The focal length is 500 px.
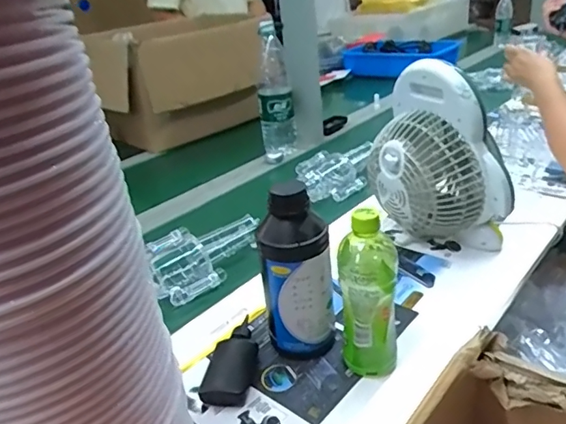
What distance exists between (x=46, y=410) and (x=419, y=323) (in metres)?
0.49

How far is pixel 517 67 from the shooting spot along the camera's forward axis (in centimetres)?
107.9

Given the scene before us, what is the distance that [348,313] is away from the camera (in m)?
0.56

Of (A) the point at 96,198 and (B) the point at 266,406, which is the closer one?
(A) the point at 96,198

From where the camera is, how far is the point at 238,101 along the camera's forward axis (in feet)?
4.92

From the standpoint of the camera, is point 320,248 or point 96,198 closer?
point 96,198

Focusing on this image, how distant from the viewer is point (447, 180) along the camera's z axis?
735 mm

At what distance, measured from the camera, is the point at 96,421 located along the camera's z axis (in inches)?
13.87

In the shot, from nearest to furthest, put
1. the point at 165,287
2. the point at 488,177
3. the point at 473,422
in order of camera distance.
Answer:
the point at 473,422 < the point at 488,177 < the point at 165,287

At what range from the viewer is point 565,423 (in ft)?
2.06

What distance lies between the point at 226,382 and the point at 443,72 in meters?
0.51

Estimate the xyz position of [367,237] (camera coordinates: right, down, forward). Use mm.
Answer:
(91, 28, 539)

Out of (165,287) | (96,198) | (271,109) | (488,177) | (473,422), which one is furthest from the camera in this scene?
(271,109)

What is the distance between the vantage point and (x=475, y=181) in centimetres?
74.3

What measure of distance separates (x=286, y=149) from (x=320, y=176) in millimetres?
273

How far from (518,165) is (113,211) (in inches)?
38.15

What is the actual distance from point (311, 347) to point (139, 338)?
0.30 m

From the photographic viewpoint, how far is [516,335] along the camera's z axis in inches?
27.89

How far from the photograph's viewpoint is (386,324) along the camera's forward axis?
0.57 metres

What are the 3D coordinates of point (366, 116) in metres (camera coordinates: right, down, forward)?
(0.251, -0.287, 1.502)

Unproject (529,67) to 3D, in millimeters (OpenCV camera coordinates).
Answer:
(514, -301, 1040)

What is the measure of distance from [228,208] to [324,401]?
646mm

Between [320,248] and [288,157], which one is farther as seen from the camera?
[288,157]
